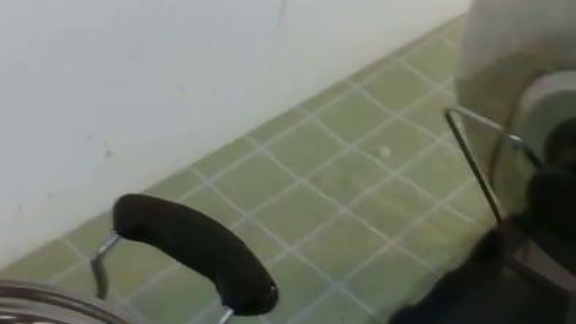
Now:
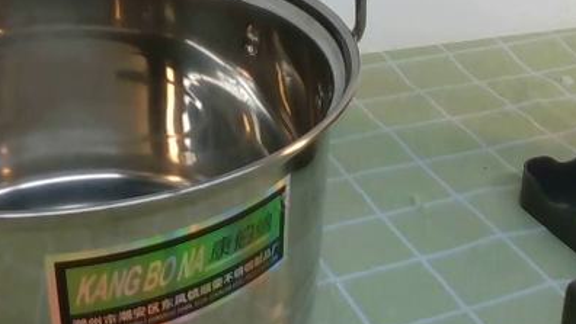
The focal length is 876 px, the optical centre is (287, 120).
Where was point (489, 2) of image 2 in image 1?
[286, 77]
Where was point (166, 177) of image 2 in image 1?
out of view
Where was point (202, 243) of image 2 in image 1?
out of view
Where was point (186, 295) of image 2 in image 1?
out of view
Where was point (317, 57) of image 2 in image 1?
out of view
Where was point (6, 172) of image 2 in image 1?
out of view
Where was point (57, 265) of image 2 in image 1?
out of view
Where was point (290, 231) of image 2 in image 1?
out of view
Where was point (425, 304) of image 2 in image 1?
out of view
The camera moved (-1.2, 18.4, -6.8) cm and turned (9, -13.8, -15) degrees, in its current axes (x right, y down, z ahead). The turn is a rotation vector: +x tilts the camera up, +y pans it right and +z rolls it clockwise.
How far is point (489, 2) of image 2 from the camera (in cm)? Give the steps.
Match in image 1: (286, 77)
Lens distortion: small
Corrected for the turn = (286, 77) rotated by (-9, 13.8, 15) degrees = (493, 244)
Shift in y = 244 - 2 = 242 px
Pixels from centre = 244 - 120 = 124 px
Depth = (focal length × move down - pixels from centre × move ahead) / shift = (876 × 18.4 - 124 × (-6.8)) / 242 = (16118.4 - (-843.2)) / 242 = 16961.6 / 242 = 70.1 cm
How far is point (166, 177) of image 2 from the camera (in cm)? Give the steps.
Match in image 1: out of view, so can't triangulate
Depth ≈ 48.9 cm
